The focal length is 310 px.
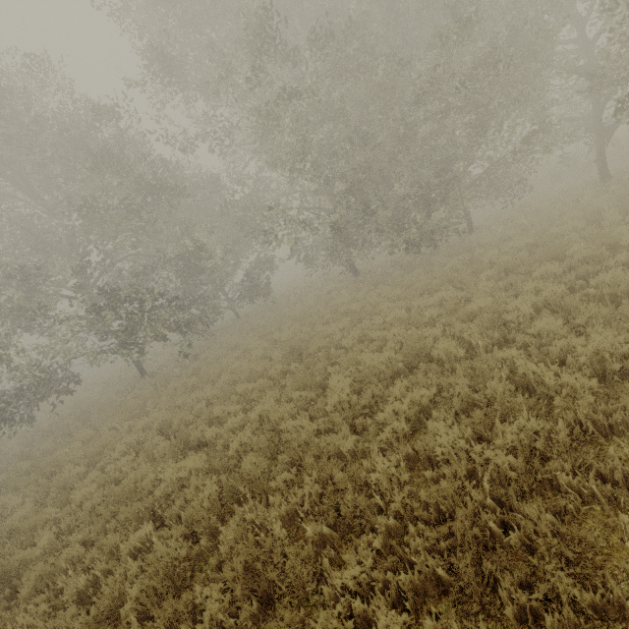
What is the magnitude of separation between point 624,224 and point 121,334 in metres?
18.3

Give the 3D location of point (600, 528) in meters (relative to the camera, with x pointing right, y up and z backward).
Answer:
(2.78, -2.07, -3.05)

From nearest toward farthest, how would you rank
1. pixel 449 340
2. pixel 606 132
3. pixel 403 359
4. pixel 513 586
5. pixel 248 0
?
pixel 513 586
pixel 449 340
pixel 403 359
pixel 248 0
pixel 606 132

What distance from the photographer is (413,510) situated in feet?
13.2

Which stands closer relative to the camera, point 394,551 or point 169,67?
point 394,551

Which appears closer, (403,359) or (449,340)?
(449,340)

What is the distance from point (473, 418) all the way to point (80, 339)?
869 inches

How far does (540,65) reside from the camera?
12312 mm

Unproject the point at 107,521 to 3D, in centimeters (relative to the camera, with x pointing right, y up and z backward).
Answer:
(-408, -408, -621)

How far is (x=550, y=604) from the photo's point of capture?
8.53 feet

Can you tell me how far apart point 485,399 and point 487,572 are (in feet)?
7.97

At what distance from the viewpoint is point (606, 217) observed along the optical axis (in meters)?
10.2

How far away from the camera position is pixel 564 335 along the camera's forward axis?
18.5ft

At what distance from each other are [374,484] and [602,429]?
293 centimetres

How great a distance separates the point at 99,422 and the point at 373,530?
14.7m

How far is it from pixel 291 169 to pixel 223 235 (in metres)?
11.5

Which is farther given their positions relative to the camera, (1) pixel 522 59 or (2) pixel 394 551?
(1) pixel 522 59

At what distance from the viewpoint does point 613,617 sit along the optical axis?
8.13ft

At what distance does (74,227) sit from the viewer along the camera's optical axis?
49.5 feet

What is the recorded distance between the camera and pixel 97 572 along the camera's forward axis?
4.92m

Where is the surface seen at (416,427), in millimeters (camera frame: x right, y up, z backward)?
(1744, -1929, -5391)

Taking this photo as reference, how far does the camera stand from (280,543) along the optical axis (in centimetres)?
408

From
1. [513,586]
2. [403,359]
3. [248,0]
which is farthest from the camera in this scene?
[248,0]
